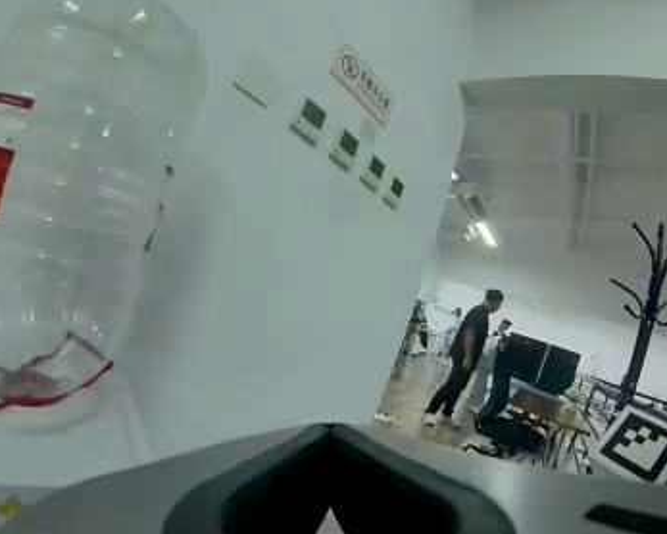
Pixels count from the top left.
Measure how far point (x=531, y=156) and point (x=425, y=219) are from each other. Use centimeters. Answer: 304.3
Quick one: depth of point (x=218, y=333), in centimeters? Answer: 56.3
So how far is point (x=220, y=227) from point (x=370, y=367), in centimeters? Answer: 73.1
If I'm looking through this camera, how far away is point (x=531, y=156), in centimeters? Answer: 303.0
